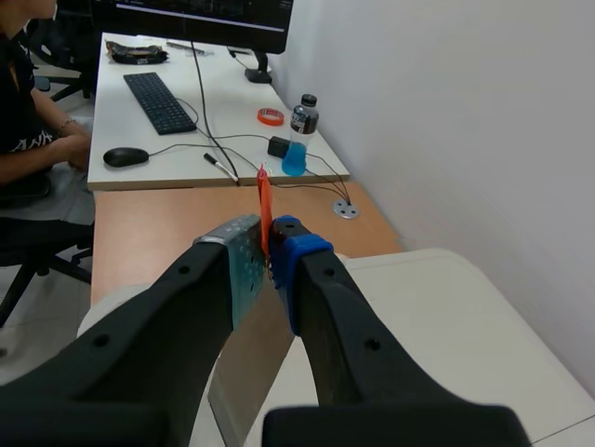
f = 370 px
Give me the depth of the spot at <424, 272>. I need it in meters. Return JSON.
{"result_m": 0.524}
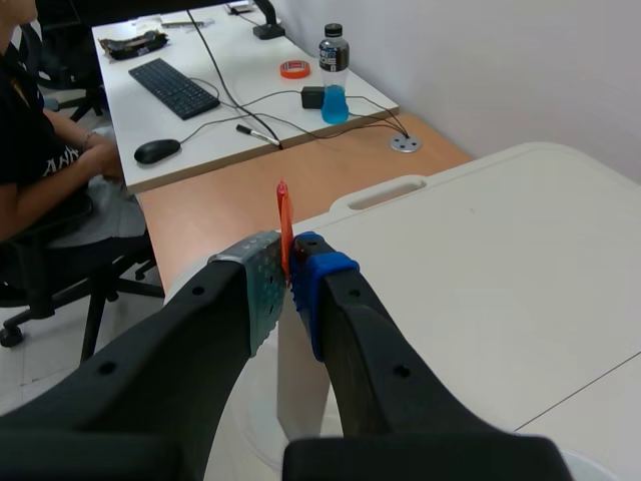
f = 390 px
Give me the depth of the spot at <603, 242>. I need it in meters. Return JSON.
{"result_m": 0.401}
